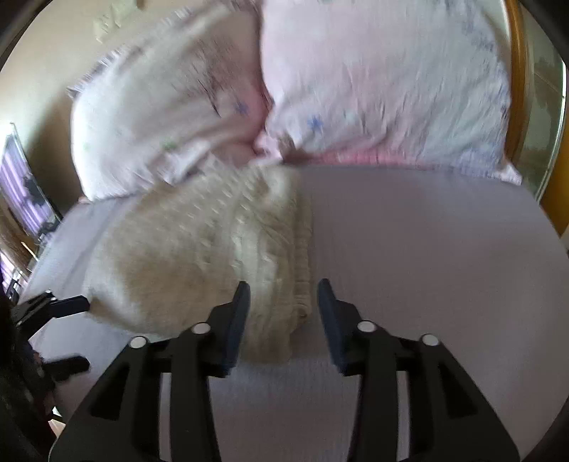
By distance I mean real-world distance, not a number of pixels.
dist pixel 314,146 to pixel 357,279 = 20 centimetres.
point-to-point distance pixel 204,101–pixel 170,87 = 6 centimetres.
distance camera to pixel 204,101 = 25 centimetres.
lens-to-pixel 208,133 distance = 27 centimetres.
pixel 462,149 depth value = 22 centimetres.
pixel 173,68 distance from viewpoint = 21 centimetres.
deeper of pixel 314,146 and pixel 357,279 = Pixel 314,146.
